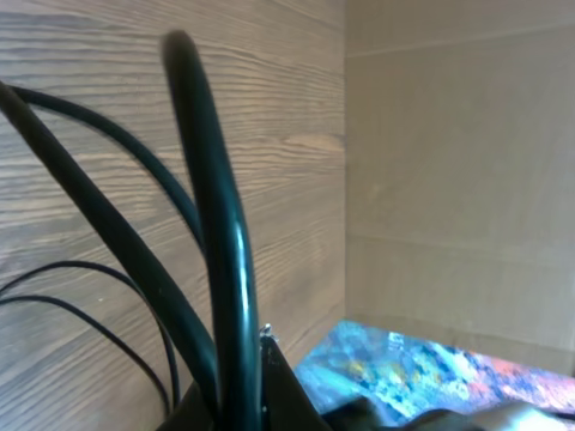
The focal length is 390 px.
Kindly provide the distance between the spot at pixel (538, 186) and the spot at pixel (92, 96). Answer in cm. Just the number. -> 70.8
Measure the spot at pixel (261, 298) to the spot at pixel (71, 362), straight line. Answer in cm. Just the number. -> 31.9
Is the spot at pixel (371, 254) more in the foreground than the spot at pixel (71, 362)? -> No
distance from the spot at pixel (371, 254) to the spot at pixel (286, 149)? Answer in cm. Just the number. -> 35.5
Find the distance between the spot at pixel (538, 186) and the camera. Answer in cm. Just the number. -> 70.3
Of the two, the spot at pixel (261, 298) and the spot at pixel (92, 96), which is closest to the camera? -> spot at pixel (92, 96)
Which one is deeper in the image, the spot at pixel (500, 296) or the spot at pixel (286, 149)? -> spot at pixel (500, 296)
